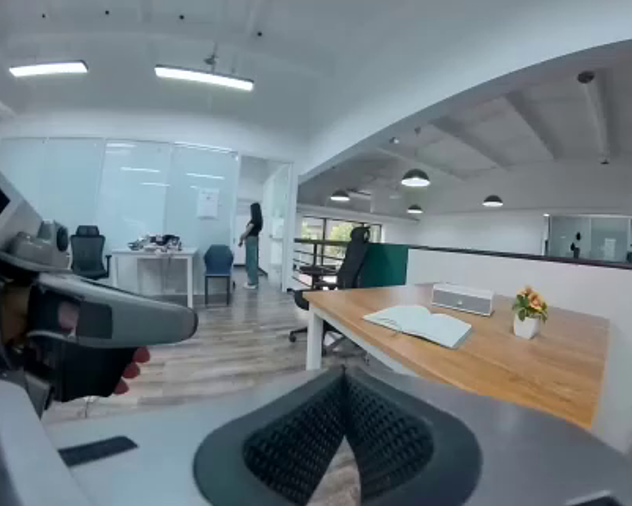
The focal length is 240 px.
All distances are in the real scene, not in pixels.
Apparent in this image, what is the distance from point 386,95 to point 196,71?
2.325 m

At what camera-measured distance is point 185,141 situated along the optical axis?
285.9cm

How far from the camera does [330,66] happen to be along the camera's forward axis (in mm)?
2436

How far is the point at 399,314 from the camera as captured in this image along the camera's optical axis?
2.358 feet

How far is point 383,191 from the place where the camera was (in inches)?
171.30

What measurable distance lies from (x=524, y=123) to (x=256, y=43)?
340.7 cm

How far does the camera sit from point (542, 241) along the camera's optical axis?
8.465ft

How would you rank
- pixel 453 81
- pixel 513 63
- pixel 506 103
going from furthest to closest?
pixel 506 103 > pixel 453 81 > pixel 513 63

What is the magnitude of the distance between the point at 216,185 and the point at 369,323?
320.4cm

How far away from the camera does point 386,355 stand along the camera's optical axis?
0.516m

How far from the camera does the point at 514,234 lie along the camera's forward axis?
300.0 centimetres

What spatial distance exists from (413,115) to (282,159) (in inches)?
90.21

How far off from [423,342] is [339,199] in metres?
3.957

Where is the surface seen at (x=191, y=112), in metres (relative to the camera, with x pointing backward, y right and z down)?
(-2.790, -1.713, -1.849)

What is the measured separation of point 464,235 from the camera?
3785 millimetres

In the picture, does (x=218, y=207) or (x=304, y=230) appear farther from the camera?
(x=304, y=230)

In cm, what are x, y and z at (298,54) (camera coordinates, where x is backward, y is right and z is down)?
(-230.9, -26.8, -230.7)

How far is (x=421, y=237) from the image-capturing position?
4216 millimetres

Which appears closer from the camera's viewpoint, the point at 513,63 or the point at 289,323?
the point at 513,63

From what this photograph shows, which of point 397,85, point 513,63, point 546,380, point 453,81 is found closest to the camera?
point 546,380

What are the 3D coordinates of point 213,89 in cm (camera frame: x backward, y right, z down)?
(-278.1, -144.8, -219.6)

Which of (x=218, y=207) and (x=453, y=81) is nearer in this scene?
(x=453, y=81)

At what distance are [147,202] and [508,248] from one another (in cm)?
537.8
